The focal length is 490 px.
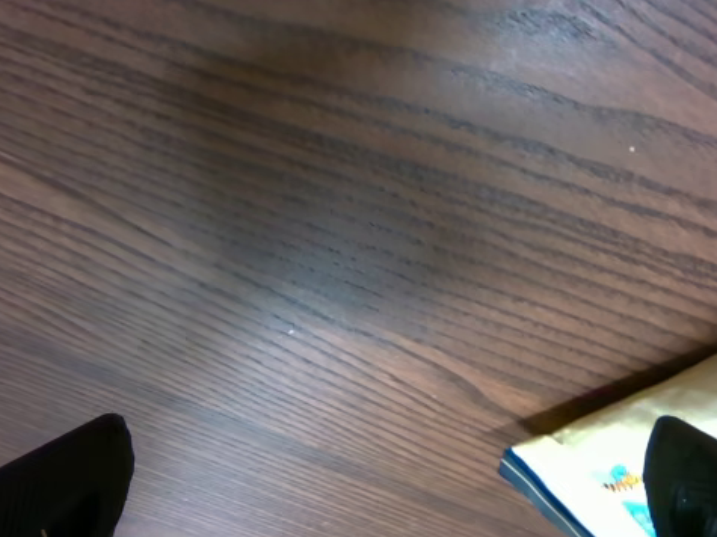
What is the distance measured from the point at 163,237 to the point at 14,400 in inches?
4.46

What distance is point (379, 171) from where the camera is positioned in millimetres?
161

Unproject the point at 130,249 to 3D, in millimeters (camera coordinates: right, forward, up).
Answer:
(-82, 180, 7)

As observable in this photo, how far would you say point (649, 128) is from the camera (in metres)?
0.149

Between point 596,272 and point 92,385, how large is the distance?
0.681ft

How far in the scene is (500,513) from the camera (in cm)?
23.6

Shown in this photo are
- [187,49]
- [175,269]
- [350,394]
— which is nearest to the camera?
[187,49]

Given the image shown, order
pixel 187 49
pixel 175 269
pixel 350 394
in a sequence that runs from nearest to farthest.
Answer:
pixel 187 49 → pixel 175 269 → pixel 350 394

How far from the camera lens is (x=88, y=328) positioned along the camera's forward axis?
197mm

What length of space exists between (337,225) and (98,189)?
0.268ft

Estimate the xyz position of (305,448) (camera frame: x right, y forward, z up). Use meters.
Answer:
(-0.024, 0.222, -0.081)

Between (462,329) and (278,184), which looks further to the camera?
(462,329)

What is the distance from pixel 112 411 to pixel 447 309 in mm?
152

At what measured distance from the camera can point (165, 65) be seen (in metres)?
0.150

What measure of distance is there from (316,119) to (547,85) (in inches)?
2.81

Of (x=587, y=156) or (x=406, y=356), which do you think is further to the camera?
(x=406, y=356)

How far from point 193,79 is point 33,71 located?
0.161 ft

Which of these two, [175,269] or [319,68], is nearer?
[319,68]

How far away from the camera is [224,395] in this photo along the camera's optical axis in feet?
0.688

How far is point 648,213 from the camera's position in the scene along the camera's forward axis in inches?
6.38

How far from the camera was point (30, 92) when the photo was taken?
15.6cm

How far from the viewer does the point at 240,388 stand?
207mm

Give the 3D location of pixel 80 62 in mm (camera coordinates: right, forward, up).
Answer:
(-84, 151, 62)
